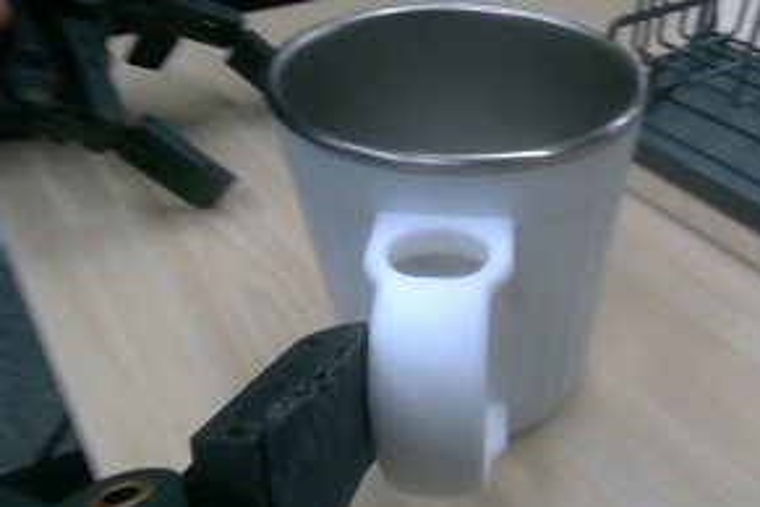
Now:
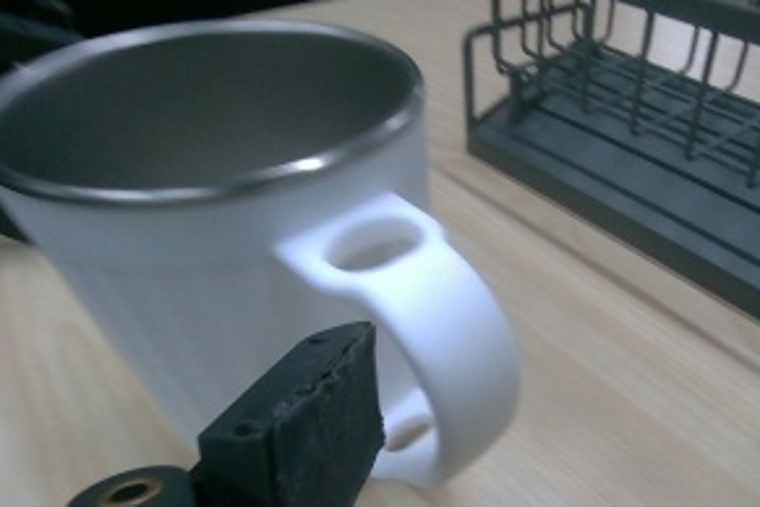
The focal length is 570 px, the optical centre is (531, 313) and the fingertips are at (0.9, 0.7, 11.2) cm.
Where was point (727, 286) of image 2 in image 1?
out of view
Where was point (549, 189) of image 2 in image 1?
[682, 179]
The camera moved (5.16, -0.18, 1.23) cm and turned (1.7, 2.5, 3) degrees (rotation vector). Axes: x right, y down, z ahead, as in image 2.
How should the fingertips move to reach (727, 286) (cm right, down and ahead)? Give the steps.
In image 1: out of view, so can't triangulate
Depth ≈ 22.8 cm
Right of the camera = (x - centre x) · depth / focal length = (727 - 531) · 22.8 / 570 = 7.8 cm
Down from the camera = (y - centre y) · depth / focal length = (286 - 313) · 22.8 / 570 = -1.1 cm
Offset = (right, down, depth) - fingertips = (7.8, -1.1, 22.8) - (0.9, 0.7, 11.2) = (6.9, -1.8, 11.6) cm
Between the fingers? no
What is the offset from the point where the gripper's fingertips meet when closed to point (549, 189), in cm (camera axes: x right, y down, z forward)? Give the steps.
In image 1: (682, 179)
Lens distortion: small
With the camera's turn undone = (682, 179) rotated by (-1.7, -2.5, -3) degrees = (648, 191)
Parallax in x = 648 - 549 = 99 px
Pixels from centre = 648 - 531 = 117 px
Depth = (focal length · move right - pixels from centre · move ahead) / parallax = (570 · 5.16 - 117 · 1.23) / 99 = (2941.2 - 143.91) / 99 = 2797.29 / 99 = 28.3 cm
Right of the camera = (x - centre x) · depth / focal length = (549 - 531) · 28.3 / 570 = 0.9 cm
Down from the camera = (y - centre y) · depth / focal length = (189 - 313) · 28.3 / 570 = -6.2 cm
Offset = (right, down, depth) - fingertips = (0.9, -6.2, 28.3) - (0.9, 0.7, 11.2) = (0.0, -6.9, 17.1) cm
Between the fingers? no
